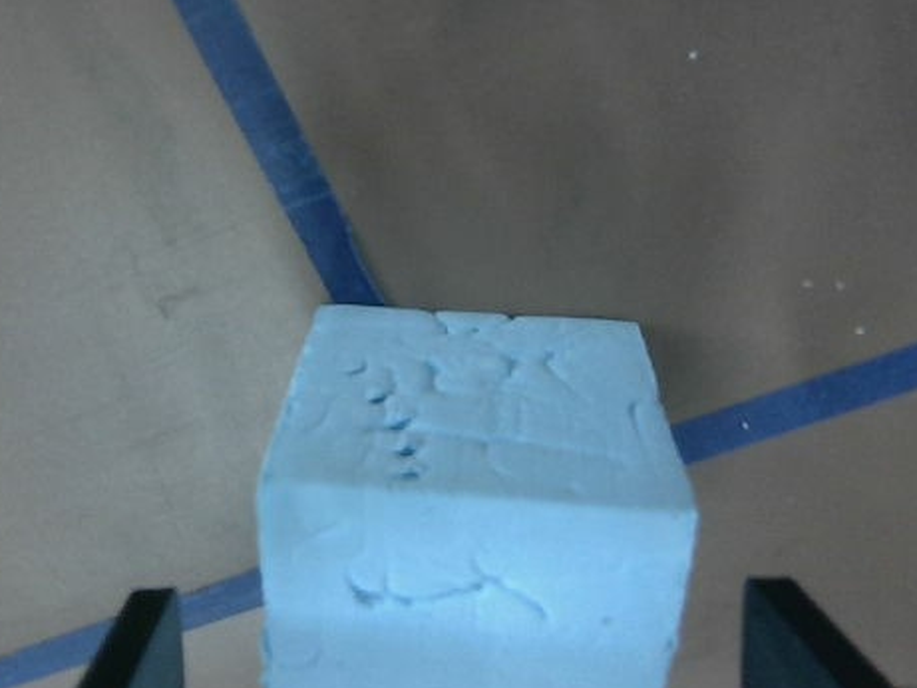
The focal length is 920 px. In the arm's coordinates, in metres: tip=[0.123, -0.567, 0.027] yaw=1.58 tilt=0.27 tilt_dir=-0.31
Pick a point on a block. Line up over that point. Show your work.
Block: at (474, 500)
Where the gripper would land: (458, 609)
Offset right in the picture ≈ 0.002 m
Offset up in the picture ≈ 0.039 m
Picture right, in the arm's axes = (cos(yaw), sin(yaw)) = (cos(1.58), sin(1.58)) = (-0.009, 1.000)
Picture up, in the arm's axes = (-sin(yaw), cos(yaw)) = (-1.000, -0.009)
Move = offset right × picture right + offset up × picture up = 0.002 × (-0.009, 1.000) + 0.039 × (-1.000, -0.009) = (-0.039, 0.002) m
Goal = tip + move = (0.123, -0.567) + (-0.039, 0.002) = (0.084, -0.565) m
Distance to move = √((-0.039)² + 0.002²) = 0.039 m
Lined up before moving (within 0.02 m)? 0.039 ≥ 0.02, so no
